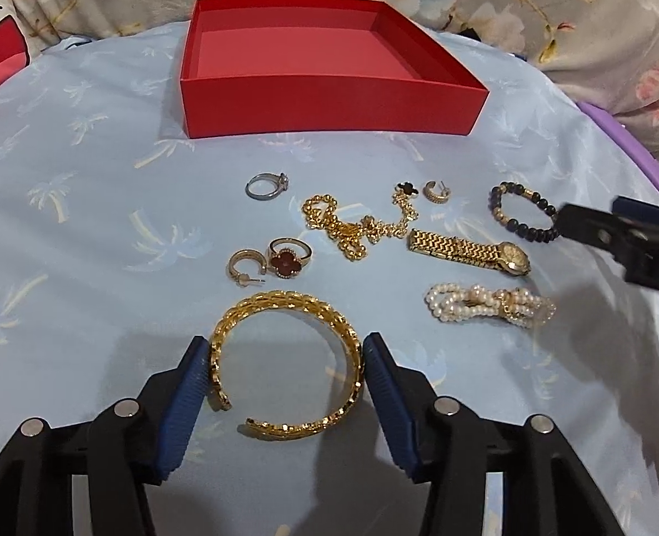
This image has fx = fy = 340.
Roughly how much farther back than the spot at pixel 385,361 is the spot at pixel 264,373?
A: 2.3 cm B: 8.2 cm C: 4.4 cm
A: 2.3 cm
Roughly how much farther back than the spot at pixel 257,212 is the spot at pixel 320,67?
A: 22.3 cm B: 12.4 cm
B: 12.4 cm
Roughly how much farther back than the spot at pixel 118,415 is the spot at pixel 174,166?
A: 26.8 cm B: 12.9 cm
B: 12.9 cm
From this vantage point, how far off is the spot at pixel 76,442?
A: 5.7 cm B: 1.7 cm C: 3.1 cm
A: 5.7 cm
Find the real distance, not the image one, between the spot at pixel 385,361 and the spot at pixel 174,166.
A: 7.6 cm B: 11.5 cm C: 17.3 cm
C: 17.3 cm
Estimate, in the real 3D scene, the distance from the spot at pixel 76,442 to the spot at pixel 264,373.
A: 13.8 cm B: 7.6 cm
B: 7.6 cm
